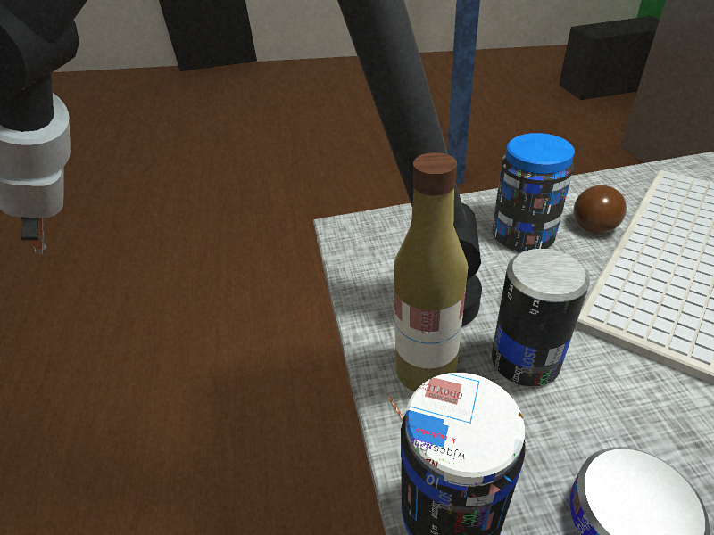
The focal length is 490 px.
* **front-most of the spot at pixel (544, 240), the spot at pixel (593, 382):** The spot at pixel (593, 382)
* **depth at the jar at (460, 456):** 10.9 in
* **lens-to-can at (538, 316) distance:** 15.7 in
